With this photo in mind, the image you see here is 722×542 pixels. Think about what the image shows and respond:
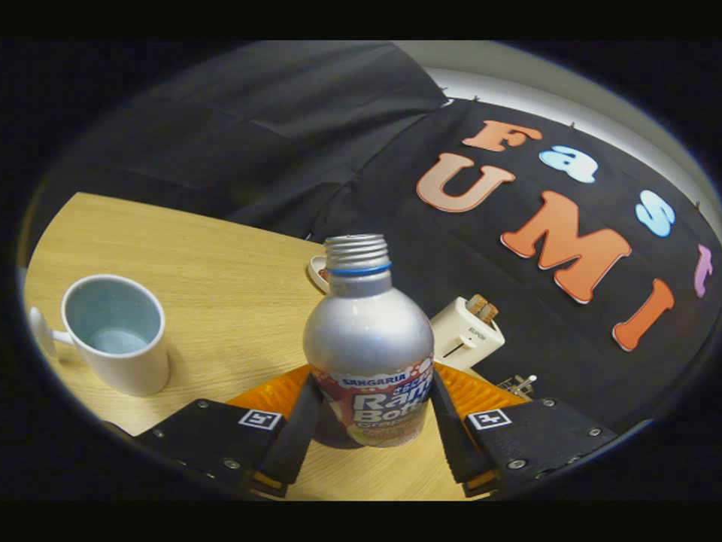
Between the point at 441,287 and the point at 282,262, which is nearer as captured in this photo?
the point at 282,262

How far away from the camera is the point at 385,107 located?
2.412 ft

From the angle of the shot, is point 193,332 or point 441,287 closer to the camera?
point 193,332

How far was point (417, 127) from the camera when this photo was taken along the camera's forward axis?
81.2 cm

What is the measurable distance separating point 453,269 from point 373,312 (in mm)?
675

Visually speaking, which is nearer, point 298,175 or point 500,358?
point 500,358

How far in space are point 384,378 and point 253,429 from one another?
0.057 m

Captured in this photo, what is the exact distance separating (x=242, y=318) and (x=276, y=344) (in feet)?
0.198

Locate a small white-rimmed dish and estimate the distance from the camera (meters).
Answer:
(315,270), 0.544 meters

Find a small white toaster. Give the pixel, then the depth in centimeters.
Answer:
(467, 331), 37.1 centimeters

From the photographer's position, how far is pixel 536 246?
57.2cm

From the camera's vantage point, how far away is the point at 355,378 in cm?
9.3

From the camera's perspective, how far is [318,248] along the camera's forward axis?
74.4 centimetres

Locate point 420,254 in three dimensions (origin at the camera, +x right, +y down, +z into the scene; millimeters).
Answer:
(191, -64, 782)

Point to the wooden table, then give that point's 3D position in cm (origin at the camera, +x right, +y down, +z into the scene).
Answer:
[220, 256], at (-24.2, -3.1, 37.5)

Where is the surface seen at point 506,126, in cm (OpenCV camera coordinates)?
(53.5, -63.7, 64.5)

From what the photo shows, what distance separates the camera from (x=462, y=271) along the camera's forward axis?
697 millimetres

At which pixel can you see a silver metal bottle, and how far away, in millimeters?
(368, 342), 92 millimeters

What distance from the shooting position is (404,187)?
0.848 m

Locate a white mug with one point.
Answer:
(116, 335)

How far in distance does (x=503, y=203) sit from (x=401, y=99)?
2.029 ft

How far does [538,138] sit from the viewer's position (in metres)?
0.576
